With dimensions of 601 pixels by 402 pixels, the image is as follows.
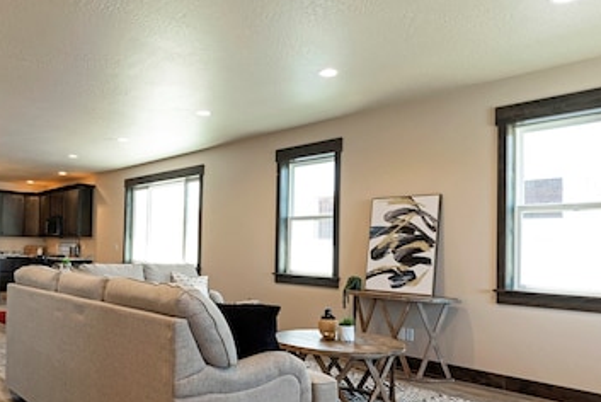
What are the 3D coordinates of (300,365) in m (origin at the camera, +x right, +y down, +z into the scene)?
(-0.01, 0.81, 2.61)

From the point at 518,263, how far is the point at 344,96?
2.13 meters

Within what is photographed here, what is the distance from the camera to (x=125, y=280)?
2633 mm

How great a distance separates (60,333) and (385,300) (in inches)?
130

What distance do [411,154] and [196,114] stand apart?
7.55 ft

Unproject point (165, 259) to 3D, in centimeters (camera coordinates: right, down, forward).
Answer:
(-227, 99, 866)

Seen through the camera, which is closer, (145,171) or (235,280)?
(235,280)

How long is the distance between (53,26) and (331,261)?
12.4 ft

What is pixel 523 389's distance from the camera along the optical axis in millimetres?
4588

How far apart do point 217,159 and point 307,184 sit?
172cm

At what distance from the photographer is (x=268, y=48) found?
3.99 m

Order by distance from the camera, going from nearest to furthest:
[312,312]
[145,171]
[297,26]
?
[297,26], [312,312], [145,171]

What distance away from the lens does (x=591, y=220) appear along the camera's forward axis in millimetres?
4469

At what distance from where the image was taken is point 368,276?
5460mm

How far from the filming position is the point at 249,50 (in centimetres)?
401

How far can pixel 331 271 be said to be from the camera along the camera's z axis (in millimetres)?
6042

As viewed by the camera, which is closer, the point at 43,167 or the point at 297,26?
the point at 297,26

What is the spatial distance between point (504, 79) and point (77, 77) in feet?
12.0

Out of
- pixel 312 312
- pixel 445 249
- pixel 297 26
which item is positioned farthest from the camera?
pixel 312 312

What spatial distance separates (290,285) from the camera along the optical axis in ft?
21.1

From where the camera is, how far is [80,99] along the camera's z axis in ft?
17.0

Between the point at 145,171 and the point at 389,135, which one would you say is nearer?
the point at 389,135

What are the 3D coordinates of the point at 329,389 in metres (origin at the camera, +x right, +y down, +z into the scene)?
(0.14, 0.95, 2.69)
